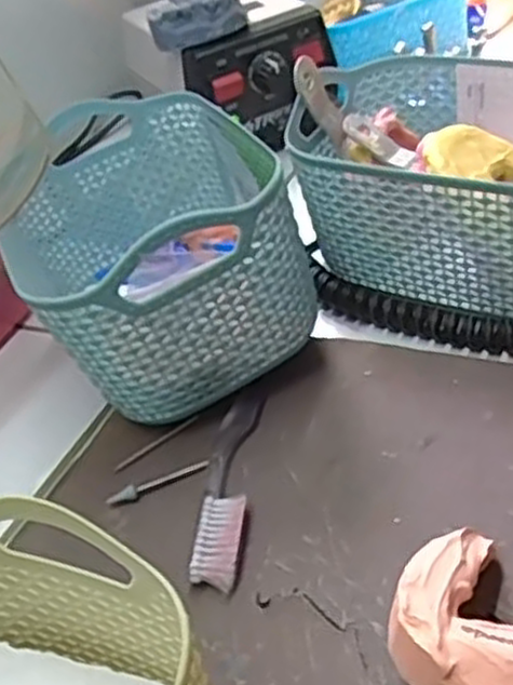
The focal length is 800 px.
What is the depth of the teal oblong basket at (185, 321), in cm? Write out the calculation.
Opposite edges: (58, 114), (273, 369)
Real size ≈ 15.9 cm
Size in the image = √((273 − 58)² + (369 − 114)²) = 334 px
Distance = focal length × real size / size in the image = 800 × 15.9 / 334 = 38.1 cm
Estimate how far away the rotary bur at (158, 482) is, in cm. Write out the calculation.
Opposite edges: (107, 504), (206, 459)
Real size ≈ 4.5 cm
Size in the image = √((206 − 107)² + (504 − 459)²) = 109 px
Distance = focal length × real size / size in the image = 800 × 4.5 / 109 = 33.0 cm
